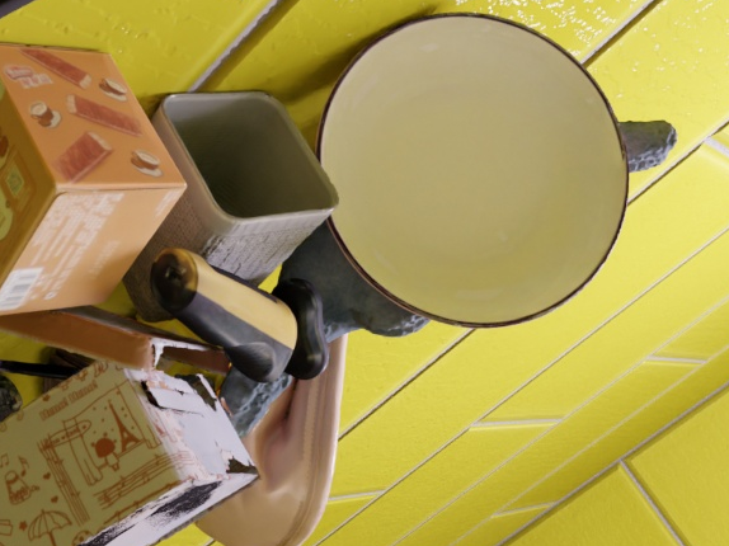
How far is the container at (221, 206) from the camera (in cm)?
68.5
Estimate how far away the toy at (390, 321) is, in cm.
77.5
